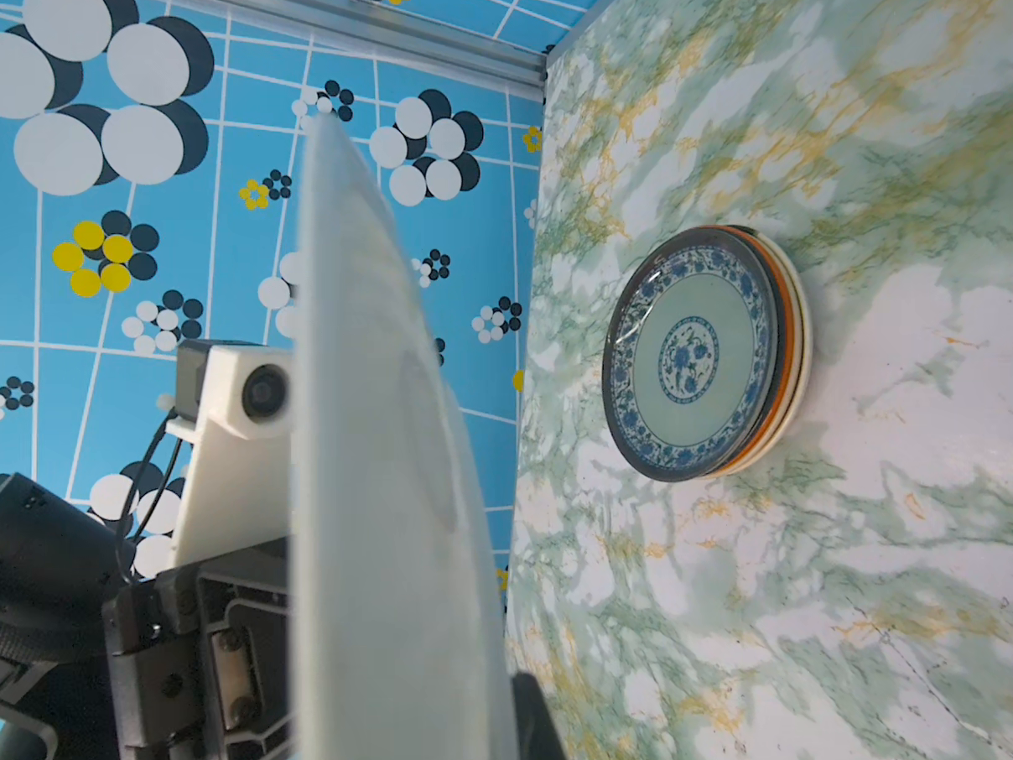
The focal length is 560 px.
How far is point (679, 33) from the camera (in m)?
0.425
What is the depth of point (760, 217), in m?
0.343
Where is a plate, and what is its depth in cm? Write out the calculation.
Position in the image: (692, 342)
Opposite edges: (678, 480), (702, 227)
Size in pixels = sqrt((702 - 678)**2 + (480 - 227)**2) = 254 px
True size ~ 14.4 cm
Distance = focal length * true size / size in pixels = 560 * 14.4 / 254 = 31.7 cm
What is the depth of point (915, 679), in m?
0.248
